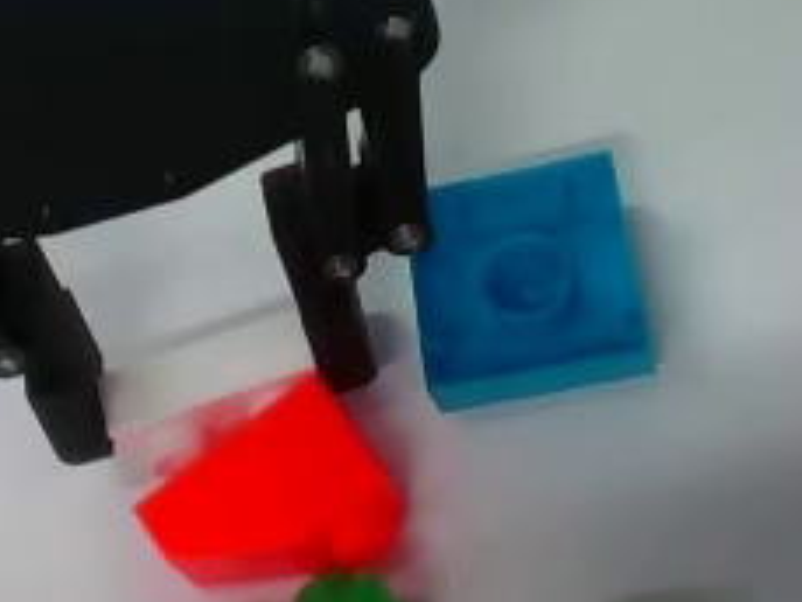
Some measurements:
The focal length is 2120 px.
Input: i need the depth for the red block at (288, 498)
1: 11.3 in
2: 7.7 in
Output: 1
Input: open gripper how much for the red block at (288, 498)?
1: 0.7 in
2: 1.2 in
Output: 2
